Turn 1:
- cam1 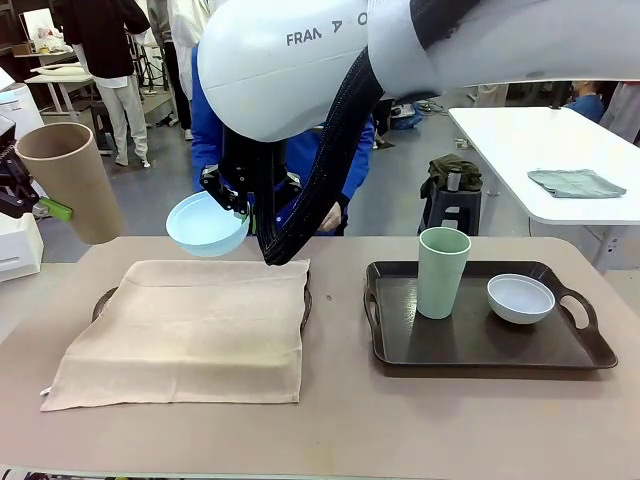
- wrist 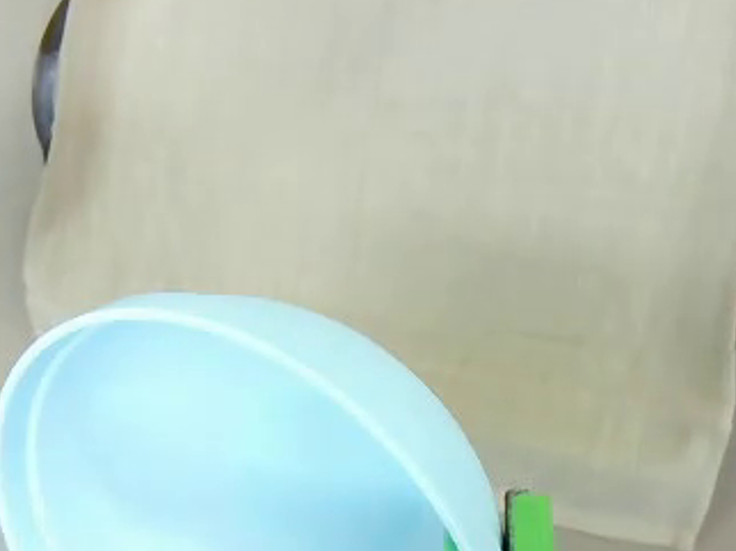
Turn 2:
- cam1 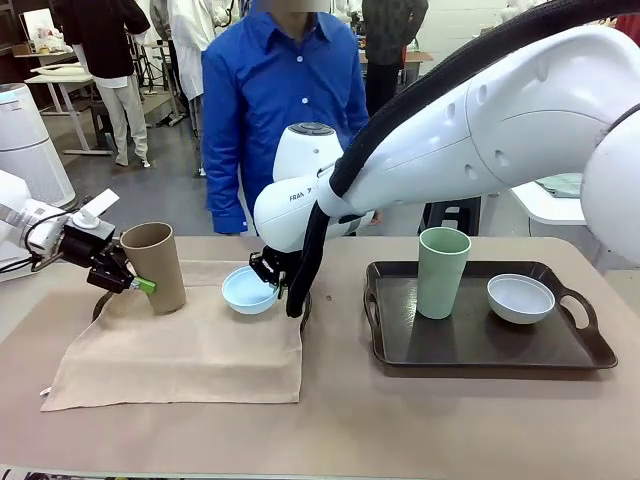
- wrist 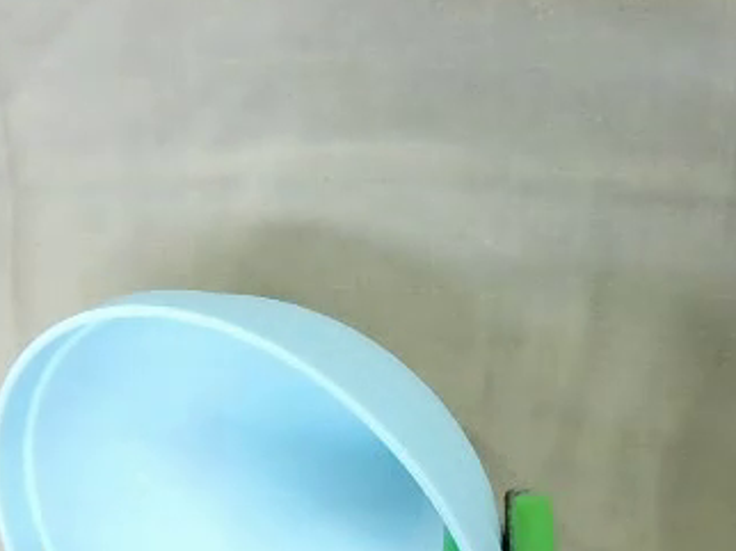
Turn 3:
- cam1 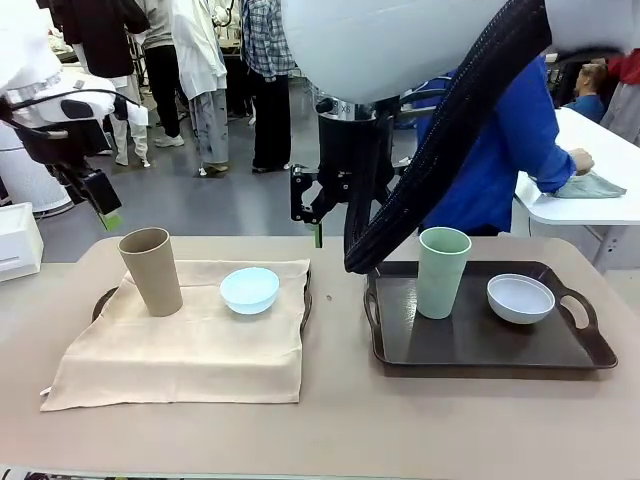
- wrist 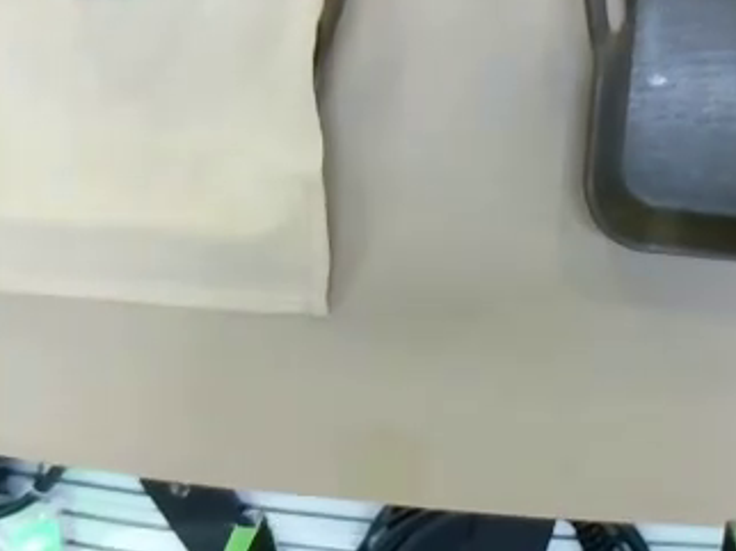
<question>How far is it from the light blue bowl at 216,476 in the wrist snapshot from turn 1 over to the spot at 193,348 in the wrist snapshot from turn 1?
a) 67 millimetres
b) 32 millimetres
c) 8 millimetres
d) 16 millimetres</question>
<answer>b) 32 millimetres</answer>
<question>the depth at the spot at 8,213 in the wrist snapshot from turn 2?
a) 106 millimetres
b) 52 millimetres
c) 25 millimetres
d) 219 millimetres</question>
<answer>d) 219 millimetres</answer>
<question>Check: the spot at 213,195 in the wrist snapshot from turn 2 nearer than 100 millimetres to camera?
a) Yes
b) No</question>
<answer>b) No</answer>
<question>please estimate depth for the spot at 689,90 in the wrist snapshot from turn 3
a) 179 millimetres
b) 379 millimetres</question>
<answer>b) 379 millimetres</answer>
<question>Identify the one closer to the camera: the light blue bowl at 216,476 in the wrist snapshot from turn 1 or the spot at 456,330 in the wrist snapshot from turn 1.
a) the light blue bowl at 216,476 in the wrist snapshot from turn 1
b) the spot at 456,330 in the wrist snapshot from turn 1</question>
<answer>a) the light blue bowl at 216,476 in the wrist snapshot from turn 1</answer>
